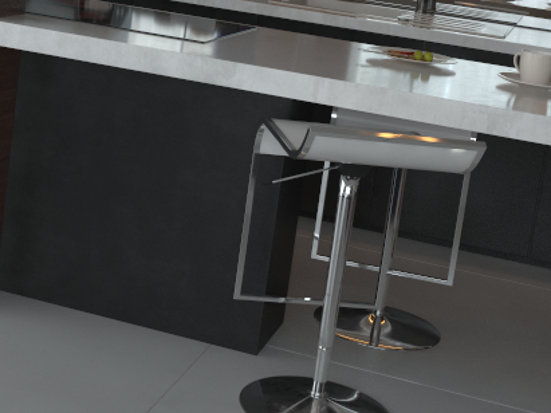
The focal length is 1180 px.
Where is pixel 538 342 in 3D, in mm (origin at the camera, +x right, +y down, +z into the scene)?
(734, 374, 3496)

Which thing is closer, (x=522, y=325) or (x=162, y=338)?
(x=162, y=338)

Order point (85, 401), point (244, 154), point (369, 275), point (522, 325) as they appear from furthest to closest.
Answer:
point (369, 275) > point (522, 325) > point (244, 154) > point (85, 401)

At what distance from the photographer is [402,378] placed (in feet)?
10.1

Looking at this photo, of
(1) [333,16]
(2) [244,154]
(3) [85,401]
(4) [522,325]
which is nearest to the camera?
(3) [85,401]

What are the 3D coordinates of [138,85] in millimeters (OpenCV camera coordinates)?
(-348, -307, 2995)

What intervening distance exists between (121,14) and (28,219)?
634mm

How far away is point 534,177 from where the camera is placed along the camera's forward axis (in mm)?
4141

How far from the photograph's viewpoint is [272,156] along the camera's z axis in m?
2.95

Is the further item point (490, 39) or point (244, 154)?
point (490, 39)

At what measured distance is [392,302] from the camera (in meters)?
3.64

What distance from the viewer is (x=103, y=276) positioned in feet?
10.3

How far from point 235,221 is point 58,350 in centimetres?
54

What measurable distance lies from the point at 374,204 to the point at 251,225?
1.37 meters

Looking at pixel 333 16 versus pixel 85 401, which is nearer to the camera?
pixel 85 401

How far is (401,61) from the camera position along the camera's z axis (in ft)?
10.3

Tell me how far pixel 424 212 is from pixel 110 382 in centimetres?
178

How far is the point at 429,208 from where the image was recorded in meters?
4.26

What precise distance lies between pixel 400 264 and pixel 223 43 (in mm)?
1307

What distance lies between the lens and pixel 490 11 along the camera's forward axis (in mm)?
4711

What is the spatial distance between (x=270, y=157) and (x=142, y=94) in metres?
0.37

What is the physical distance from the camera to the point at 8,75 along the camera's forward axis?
3.02m

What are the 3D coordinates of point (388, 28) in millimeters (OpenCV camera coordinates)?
(392, -617, 4124)
